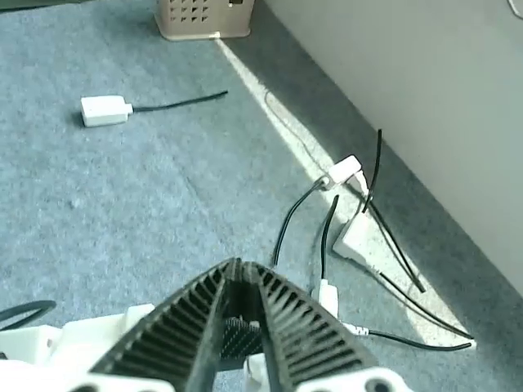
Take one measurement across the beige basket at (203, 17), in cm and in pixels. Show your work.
True size ~ 13.9 cm
Opposite edges: (155, 20), (249, 20)
Size in pixels = 249 - 155 = 94 px
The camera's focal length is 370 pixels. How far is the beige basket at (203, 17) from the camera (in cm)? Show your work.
Distance = focal length * true size / size in pixels = 370 * 13.9 / 94 = 54.7 cm
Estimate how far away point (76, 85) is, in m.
0.462
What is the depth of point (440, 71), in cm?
43.6
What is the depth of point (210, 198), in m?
0.426
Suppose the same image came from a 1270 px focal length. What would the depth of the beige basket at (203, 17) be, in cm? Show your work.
Distance = focal length * true size / size in pixels = 1270 * 13.9 / 94 = 187.8 cm
